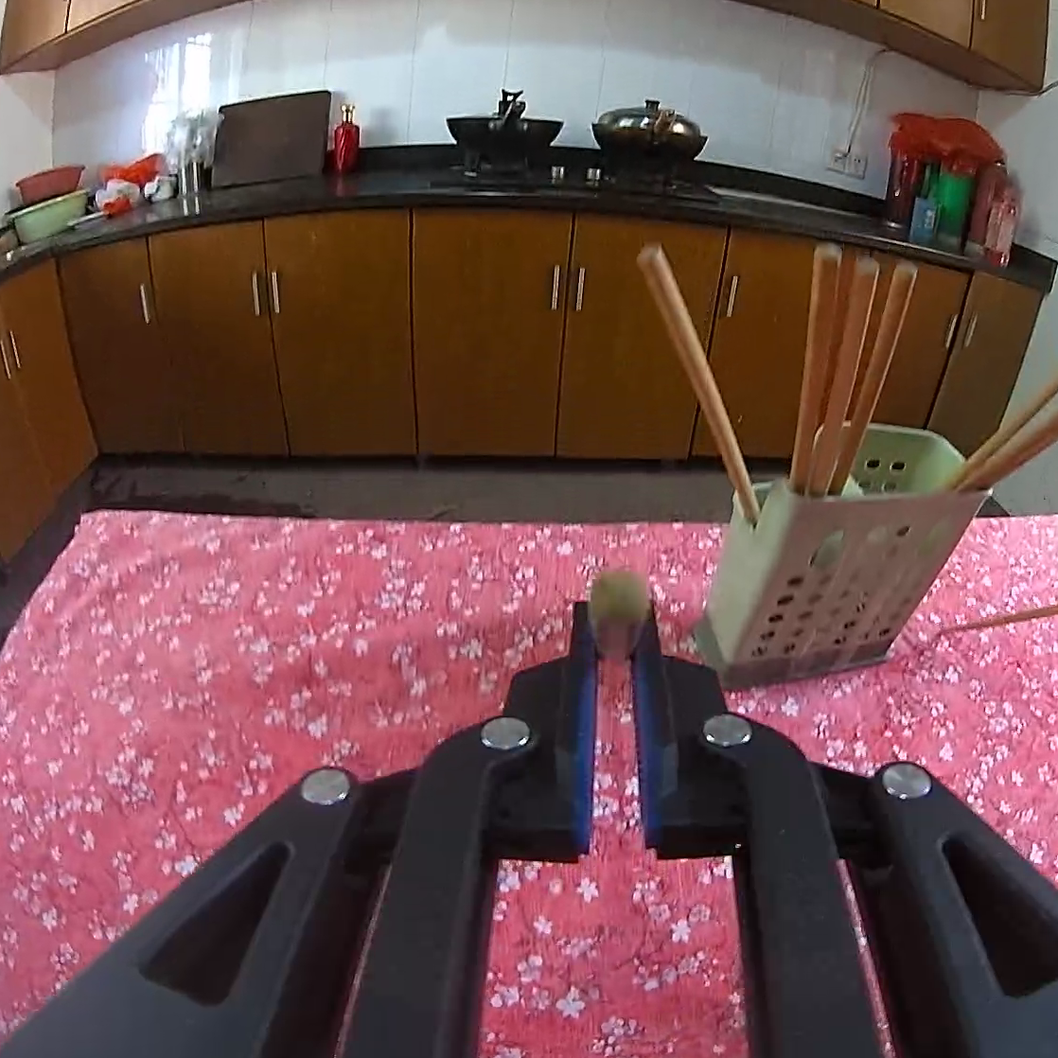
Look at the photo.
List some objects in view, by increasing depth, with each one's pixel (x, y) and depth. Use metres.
- light green plastic basket: [816, 587], 0.282 m
- metal pot with lid: [656, 133], 1.332 m
- dark cutting board: [285, 136], 1.406 m
- red bottle: [1004, 214], 1.433 m
- red bottle: [346, 135], 1.442 m
- red plastic bag: [961, 144], 1.517 m

